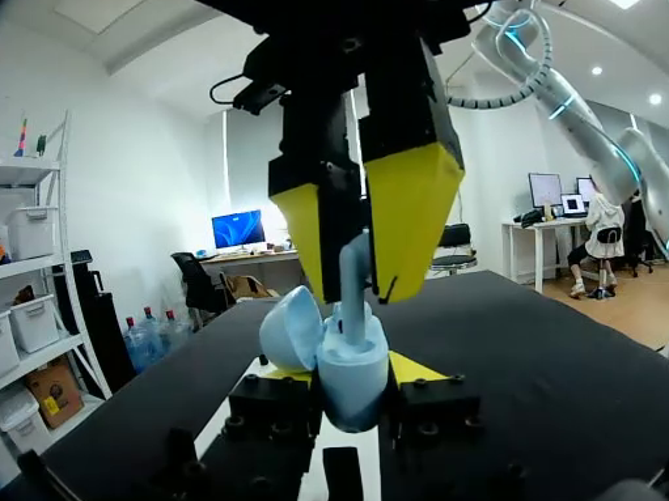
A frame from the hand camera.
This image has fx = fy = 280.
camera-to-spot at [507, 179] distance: 92.6 inches
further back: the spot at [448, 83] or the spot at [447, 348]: the spot at [448, 83]
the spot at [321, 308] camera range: 21.7 inches
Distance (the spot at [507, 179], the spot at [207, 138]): 135.5 inches
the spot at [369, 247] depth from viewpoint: 3.0 inches
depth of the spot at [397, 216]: 2.5 inches
